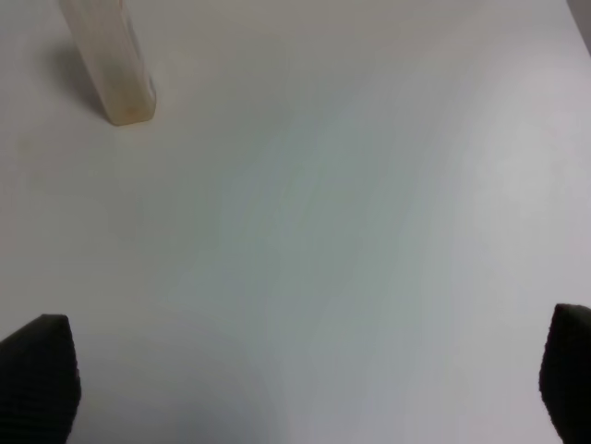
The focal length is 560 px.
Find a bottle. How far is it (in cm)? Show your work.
Location: (99, 23)
Endpoints: (87, 67), (138, 45)
Size in pixels = sqrt((138 - 87)**2 + (67 - 45)**2) = 56 px
Physical size ~ 4.0 cm
Depth = focal length * physical size / size in pixels = 560 * 4.0 / 56 = 40.0 cm
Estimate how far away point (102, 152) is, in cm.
45.8
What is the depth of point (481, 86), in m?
0.518
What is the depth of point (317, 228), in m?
0.423
